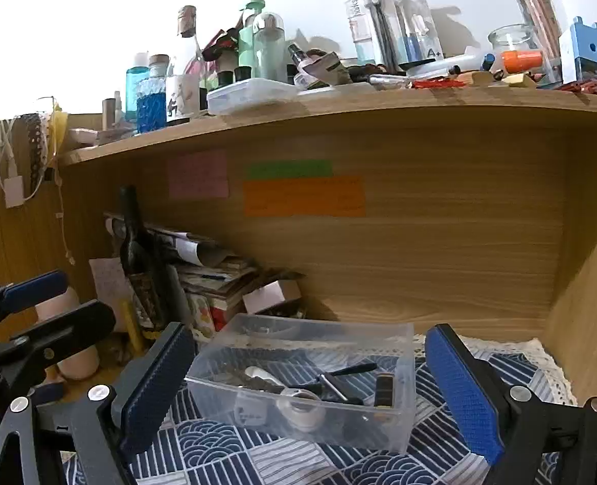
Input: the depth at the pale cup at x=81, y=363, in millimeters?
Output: 406 mm
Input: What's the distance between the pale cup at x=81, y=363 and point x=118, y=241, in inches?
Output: 9.2 in
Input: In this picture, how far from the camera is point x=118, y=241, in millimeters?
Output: 519 mm
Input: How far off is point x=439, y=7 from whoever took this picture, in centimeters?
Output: 34.3 cm
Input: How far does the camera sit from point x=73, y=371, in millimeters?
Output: 396 mm
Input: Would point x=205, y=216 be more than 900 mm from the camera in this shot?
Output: no
